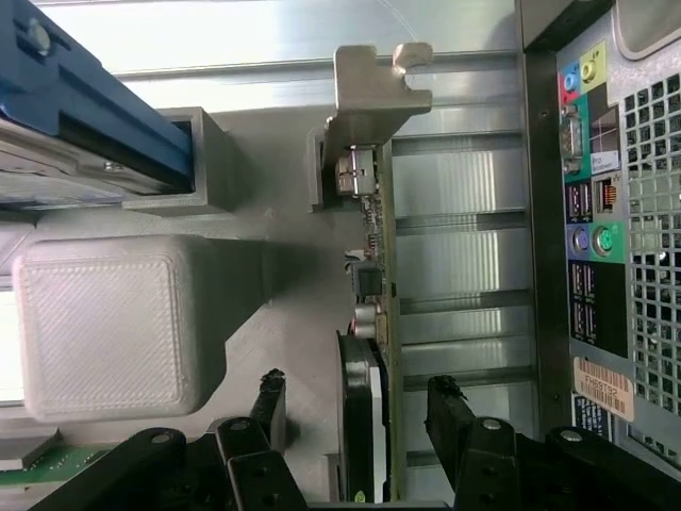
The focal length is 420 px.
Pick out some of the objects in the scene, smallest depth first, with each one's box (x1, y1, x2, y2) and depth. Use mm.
- white plastic box: [13, 235, 262, 423]; 62 mm
- green circuit board: [0, 444, 112, 487]; 187 mm

